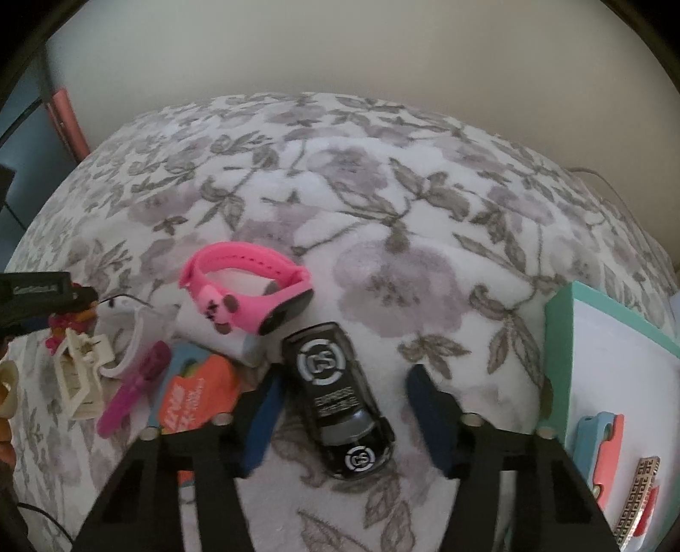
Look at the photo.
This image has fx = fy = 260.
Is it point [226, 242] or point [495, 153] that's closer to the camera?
point [226, 242]
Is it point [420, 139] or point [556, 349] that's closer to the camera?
point [556, 349]
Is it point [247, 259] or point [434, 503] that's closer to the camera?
point [434, 503]
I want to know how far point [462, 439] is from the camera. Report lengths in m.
0.065
